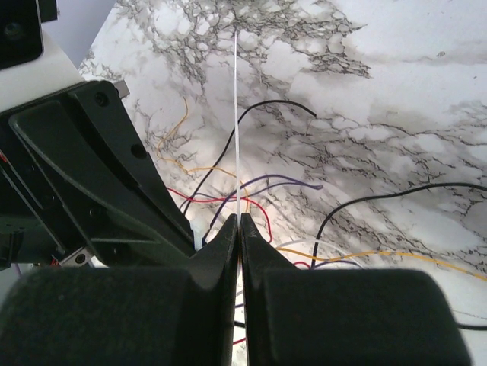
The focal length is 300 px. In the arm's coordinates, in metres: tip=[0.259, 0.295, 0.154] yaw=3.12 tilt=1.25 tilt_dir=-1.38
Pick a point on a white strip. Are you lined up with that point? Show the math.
White strip: at (236, 106)
Spot straight below the gripper: (326, 246)
Offset right in the picture ~ -0.090 m
Offset up in the picture ~ 0.166 m
Picture right, in the arm's axes = (cos(yaw), sin(yaw)) = (cos(3.12), sin(3.12)) = (-1.000, 0.022)
Picture up, in the arm's axes = (-sin(yaw), cos(yaw)) = (-0.022, -1.000)
Move = offset right * picture right + offset up * picture up = -0.090 * (-1.000, 0.022) + 0.166 * (-0.022, -1.000) = (0.086, -0.168) m
Goal = tip + move = (0.259, 0.295) + (0.086, -0.168) = (0.345, 0.127) m
Distance to move = sqrt(0.086**2 + (-0.168)**2) = 0.189 m
Lined up (within 0.02 m)? 0.189 >= 0.02, so no
